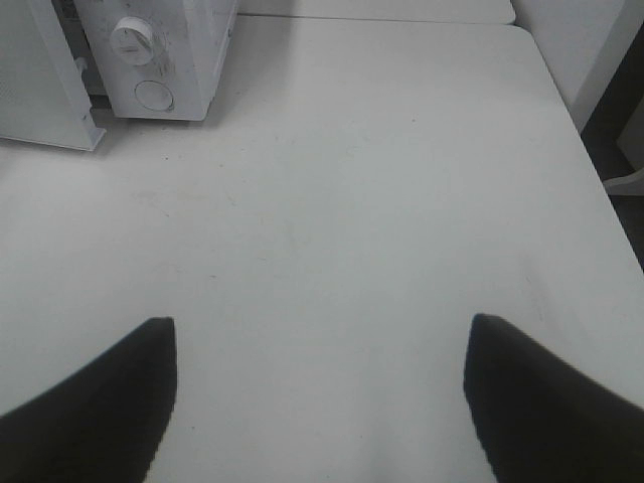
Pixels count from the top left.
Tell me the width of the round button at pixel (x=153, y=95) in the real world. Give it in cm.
Approximately 3.5 cm.
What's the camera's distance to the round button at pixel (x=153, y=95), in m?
Approximately 0.495 m.
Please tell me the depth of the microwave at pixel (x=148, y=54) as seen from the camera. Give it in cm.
Approximately 44.3 cm.
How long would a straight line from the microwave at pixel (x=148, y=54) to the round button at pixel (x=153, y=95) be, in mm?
Approximately 58 mm.
